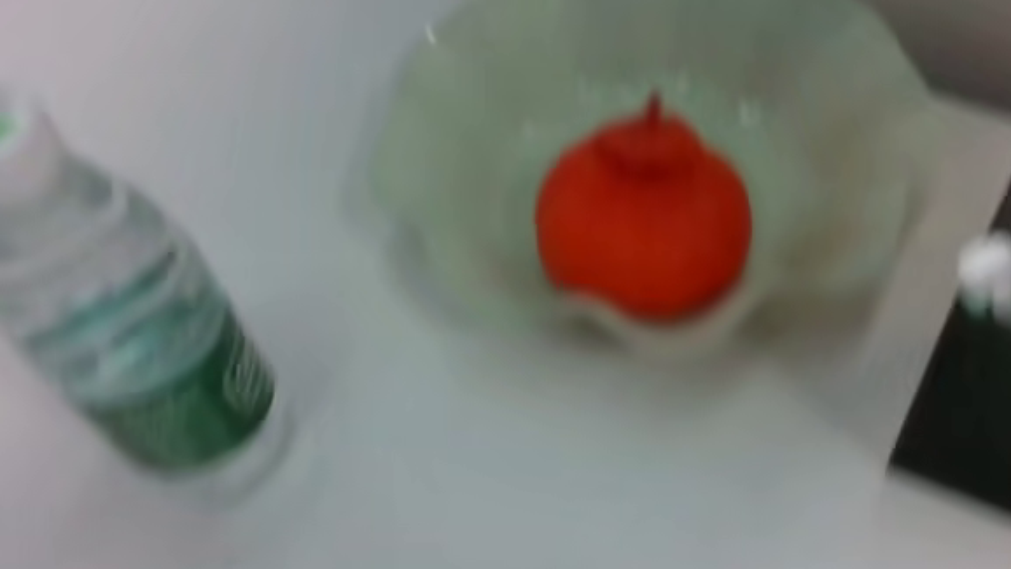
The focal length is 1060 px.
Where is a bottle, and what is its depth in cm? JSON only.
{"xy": [146, 338], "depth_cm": 31.1}
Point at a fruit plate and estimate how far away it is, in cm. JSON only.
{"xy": [842, 81], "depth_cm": 44.0}
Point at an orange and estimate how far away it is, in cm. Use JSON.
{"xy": [646, 221], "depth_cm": 38.4}
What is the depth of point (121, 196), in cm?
30.1
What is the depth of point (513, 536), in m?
0.376
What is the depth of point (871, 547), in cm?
36.4
